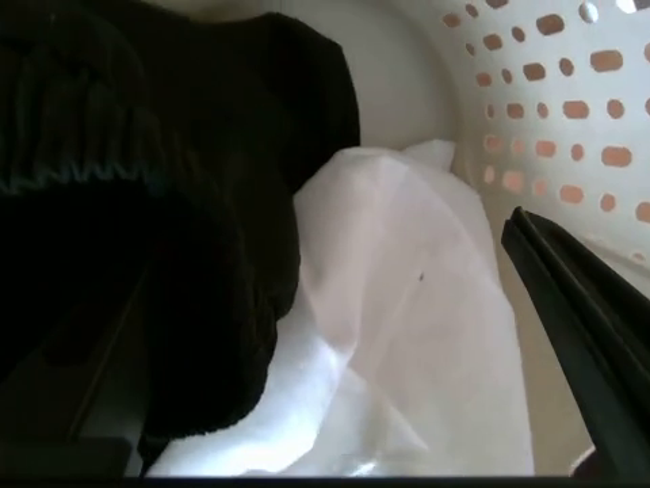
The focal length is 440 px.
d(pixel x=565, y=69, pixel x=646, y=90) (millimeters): 58
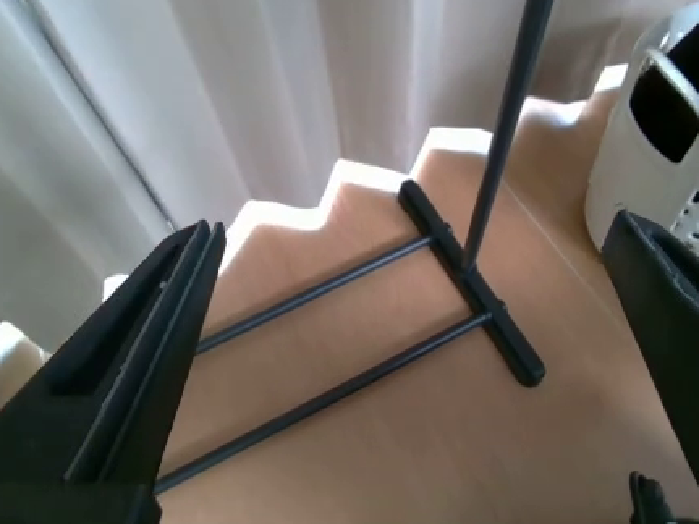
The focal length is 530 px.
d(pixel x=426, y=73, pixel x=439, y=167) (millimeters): 221
